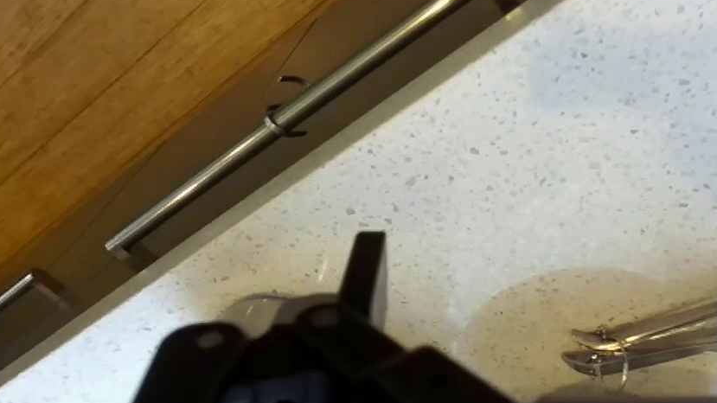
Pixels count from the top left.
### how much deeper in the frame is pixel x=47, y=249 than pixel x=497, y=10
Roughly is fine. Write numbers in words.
Fifty-three inches.

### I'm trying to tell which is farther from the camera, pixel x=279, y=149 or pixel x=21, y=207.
Pixel x=21, y=207.

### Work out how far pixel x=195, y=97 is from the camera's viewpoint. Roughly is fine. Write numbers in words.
Fifty-five inches.

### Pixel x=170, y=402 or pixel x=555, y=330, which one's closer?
Pixel x=170, y=402.

